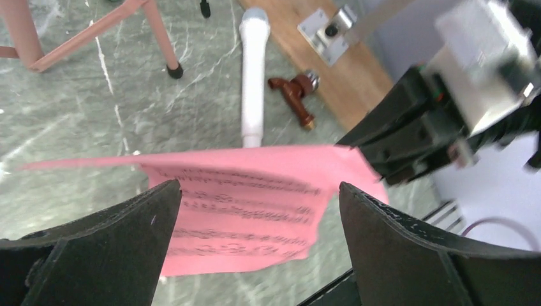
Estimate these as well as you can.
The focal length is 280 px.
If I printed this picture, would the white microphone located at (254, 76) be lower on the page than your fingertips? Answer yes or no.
No
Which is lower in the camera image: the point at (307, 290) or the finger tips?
The point at (307, 290)
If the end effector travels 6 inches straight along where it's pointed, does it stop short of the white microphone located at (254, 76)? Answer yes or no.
Yes
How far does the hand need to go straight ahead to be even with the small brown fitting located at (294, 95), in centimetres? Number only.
28.0
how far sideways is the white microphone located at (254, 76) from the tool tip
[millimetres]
left by 20
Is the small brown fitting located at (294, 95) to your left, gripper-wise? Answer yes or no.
No
